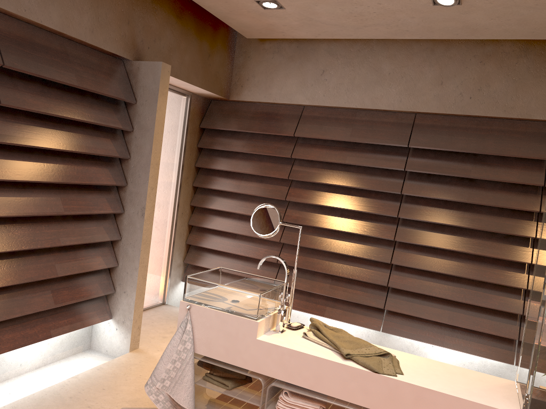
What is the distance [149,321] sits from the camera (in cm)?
395

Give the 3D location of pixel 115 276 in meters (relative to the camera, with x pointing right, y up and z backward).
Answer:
(-1.11, -0.51, -3.32)

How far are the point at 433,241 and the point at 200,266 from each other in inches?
85.1

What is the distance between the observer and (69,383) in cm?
274

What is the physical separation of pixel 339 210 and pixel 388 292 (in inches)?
31.2

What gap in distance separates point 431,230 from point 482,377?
6.05 feet

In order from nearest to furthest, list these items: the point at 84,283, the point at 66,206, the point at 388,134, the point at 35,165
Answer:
the point at 35,165 → the point at 66,206 → the point at 84,283 → the point at 388,134

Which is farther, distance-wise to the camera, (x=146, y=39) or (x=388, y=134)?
(x=388, y=134)

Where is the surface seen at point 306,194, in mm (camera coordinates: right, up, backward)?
(296, 91, -4140)

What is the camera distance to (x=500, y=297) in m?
3.53

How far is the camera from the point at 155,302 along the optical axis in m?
4.37

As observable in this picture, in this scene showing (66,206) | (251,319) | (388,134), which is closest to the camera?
(251,319)

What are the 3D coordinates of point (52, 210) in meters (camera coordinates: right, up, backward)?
(-1.28, -0.03, -2.74)

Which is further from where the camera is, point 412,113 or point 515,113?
point 412,113

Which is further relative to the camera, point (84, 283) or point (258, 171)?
point (258, 171)

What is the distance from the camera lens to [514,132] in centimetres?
354

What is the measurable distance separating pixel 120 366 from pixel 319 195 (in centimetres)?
207

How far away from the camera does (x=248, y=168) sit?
435 centimetres

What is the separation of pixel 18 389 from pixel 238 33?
133 inches

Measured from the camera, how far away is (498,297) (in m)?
3.54

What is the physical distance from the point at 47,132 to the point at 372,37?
2.44 m

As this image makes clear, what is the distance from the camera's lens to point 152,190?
128 inches

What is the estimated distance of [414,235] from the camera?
3.77 metres
